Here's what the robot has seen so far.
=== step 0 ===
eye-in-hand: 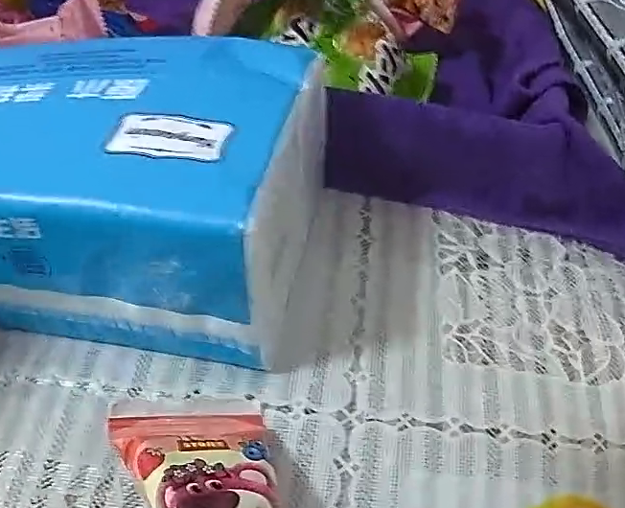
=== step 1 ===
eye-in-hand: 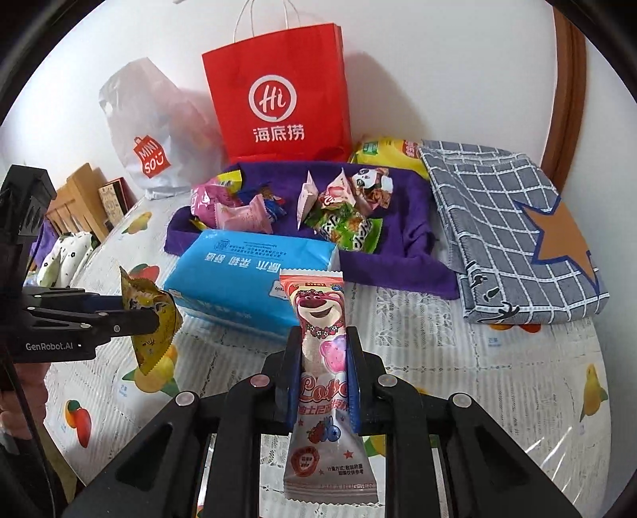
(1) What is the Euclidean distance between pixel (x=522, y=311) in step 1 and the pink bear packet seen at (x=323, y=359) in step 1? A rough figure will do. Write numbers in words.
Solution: twenty-one centimetres
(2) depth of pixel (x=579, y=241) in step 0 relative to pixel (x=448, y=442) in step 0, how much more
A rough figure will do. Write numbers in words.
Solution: six centimetres
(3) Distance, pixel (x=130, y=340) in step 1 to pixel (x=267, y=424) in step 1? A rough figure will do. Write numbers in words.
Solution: twenty-seven centimetres
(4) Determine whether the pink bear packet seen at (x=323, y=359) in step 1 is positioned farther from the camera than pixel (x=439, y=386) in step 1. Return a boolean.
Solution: false
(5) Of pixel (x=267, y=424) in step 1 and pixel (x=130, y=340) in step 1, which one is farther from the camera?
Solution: pixel (x=130, y=340) in step 1
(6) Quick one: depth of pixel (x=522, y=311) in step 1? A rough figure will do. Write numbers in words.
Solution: eighteen centimetres
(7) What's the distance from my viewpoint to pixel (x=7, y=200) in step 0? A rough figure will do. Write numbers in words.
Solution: twelve centimetres
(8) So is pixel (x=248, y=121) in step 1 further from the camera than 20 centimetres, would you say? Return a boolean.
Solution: true
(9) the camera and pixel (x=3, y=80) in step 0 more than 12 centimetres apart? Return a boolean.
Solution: true
